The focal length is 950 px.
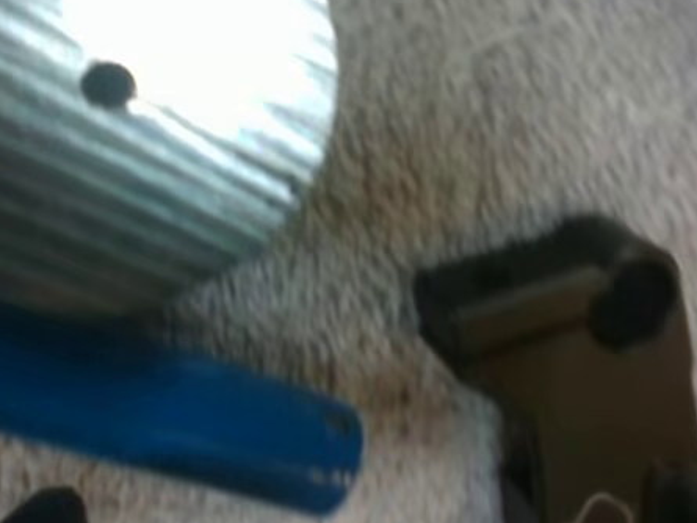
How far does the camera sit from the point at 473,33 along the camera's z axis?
13.7 cm

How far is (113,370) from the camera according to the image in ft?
0.41

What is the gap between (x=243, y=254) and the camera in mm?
108

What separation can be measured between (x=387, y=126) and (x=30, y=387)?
0.06 m

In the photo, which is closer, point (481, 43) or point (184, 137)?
point (184, 137)

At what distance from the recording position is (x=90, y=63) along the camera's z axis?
3.73 inches

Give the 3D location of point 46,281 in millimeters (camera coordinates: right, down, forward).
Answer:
(-33, 2, 104)

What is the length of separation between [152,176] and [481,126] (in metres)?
0.06

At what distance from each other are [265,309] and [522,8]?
0.190 ft

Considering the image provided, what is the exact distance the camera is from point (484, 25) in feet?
0.45

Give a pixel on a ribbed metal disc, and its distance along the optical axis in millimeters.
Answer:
(77, 74), 95 millimeters

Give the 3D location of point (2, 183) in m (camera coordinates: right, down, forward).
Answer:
(-0.035, -0.008, 0.097)

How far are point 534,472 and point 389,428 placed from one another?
0.03m

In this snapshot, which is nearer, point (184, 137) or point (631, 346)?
point (184, 137)

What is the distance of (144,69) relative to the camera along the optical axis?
0.316 feet

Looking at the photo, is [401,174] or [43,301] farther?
[401,174]

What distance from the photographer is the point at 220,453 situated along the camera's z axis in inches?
5.09

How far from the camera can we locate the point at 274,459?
5.23 inches
